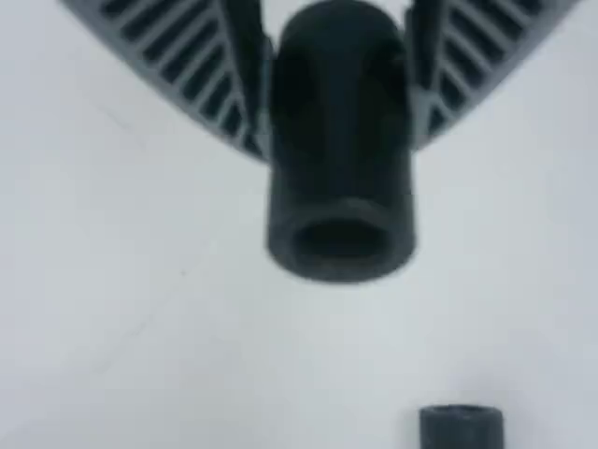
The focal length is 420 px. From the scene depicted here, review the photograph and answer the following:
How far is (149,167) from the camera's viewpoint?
0.673 feet

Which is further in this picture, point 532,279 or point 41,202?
point 532,279

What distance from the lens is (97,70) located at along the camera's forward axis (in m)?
0.199

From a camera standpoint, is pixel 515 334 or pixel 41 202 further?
pixel 515 334

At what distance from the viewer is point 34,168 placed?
19.0 cm

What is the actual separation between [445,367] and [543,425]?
0.087m

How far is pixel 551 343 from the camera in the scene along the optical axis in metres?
0.277

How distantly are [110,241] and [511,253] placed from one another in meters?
0.235

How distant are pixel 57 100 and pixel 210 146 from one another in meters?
0.071

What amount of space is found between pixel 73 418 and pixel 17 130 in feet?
0.431

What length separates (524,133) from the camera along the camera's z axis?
0.277 m

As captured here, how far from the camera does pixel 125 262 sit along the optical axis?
201mm

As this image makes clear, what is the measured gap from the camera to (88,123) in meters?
0.197

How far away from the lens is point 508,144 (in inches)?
10.73

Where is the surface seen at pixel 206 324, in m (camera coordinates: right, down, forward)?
(-0.044, 0.053, 0.212)

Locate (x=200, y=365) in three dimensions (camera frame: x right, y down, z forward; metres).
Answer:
(-0.046, 0.073, 0.210)

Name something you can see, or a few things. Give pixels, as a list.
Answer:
- sleeve [341, 196]
